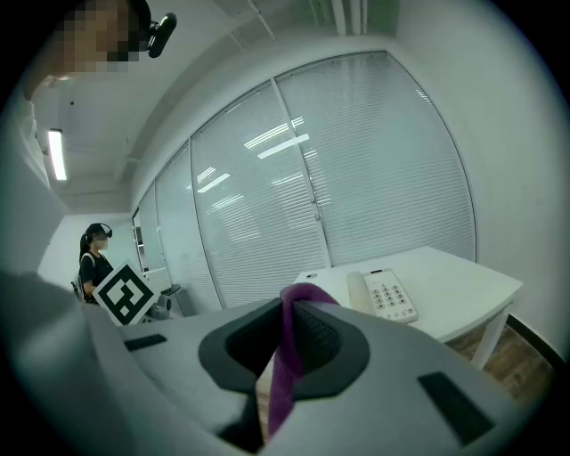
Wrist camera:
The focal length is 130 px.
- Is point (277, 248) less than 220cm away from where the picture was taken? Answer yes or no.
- Yes.
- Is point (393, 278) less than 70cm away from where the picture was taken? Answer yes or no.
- Yes.
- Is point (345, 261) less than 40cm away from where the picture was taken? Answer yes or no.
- No.
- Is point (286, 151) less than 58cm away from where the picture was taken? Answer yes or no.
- No.
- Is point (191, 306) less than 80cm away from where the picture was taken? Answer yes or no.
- No.
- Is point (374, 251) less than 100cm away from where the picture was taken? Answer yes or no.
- Yes.
